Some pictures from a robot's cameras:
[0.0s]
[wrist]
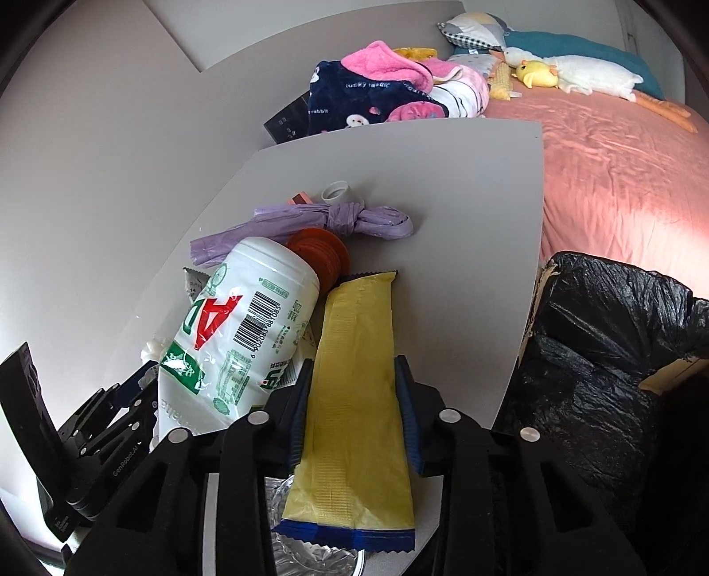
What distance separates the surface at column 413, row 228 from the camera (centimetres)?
18.6 cm
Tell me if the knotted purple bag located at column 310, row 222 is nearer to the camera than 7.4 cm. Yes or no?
no
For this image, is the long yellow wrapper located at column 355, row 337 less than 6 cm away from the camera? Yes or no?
no
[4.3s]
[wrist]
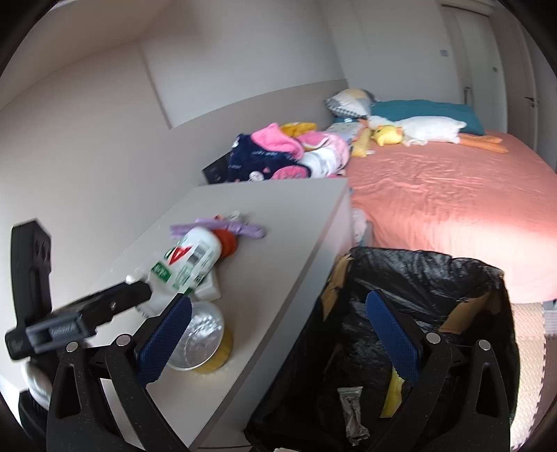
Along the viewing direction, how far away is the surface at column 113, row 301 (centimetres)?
11.6 cm
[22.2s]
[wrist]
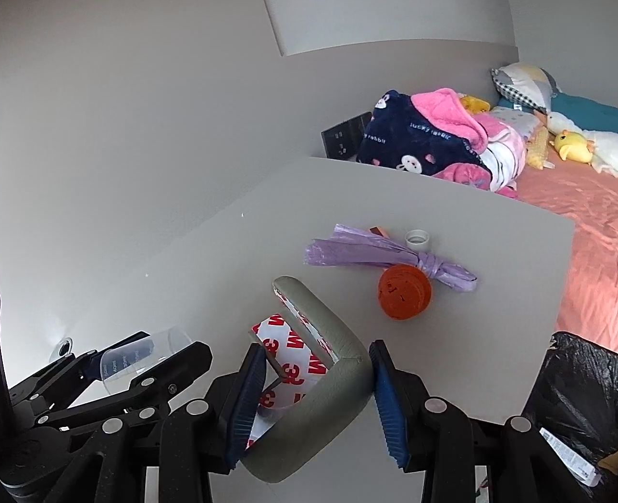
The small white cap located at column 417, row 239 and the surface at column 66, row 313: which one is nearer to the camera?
the small white cap located at column 417, row 239
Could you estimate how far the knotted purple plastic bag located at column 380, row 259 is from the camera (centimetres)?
22.6 cm
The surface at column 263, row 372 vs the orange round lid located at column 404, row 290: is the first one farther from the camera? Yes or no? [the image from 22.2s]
no
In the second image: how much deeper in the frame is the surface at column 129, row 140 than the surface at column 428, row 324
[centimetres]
7.6 cm
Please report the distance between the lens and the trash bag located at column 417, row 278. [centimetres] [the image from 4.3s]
32.3 cm
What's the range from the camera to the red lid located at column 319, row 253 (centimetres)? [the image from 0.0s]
15.7 cm
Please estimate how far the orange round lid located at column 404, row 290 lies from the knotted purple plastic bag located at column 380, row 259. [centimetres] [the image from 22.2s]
3.1 cm
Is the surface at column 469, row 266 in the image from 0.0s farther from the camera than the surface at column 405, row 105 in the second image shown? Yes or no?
no
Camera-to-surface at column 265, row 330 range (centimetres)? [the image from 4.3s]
21.0 cm
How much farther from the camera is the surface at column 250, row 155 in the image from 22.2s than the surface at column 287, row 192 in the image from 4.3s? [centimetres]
7.6 cm
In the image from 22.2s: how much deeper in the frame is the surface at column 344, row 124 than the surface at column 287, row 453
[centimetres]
54.4 cm
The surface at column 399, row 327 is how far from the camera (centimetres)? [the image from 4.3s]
7.3 cm
